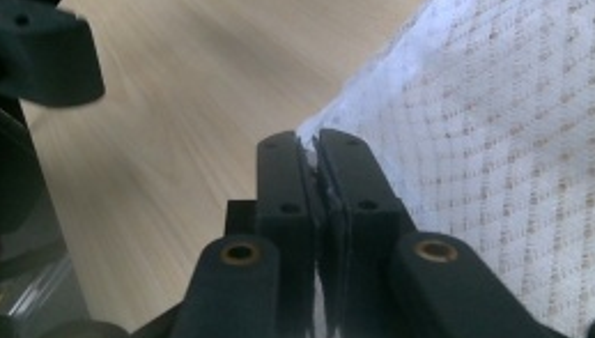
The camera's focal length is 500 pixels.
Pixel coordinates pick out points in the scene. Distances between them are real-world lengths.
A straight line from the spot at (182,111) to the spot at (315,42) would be 3 inches long.
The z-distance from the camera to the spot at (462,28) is 6 inches.
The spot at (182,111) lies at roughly 9 inches from the camera.
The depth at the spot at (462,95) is 6 inches.
